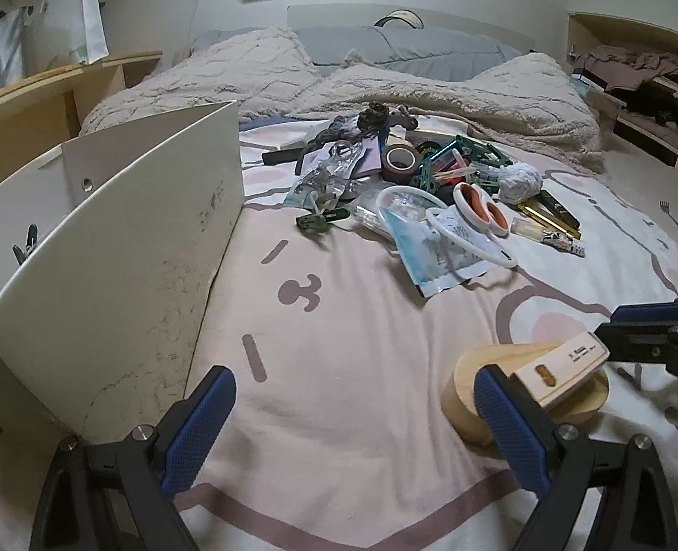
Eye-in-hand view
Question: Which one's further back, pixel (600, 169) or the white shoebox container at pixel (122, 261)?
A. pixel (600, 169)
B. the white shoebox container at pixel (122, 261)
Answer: A

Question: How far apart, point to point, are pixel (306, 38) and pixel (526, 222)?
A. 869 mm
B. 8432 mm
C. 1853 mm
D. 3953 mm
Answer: A

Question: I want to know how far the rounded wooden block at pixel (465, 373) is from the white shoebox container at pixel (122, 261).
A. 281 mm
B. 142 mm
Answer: B

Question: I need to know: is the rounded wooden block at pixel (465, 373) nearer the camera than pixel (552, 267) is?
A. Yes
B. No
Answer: A

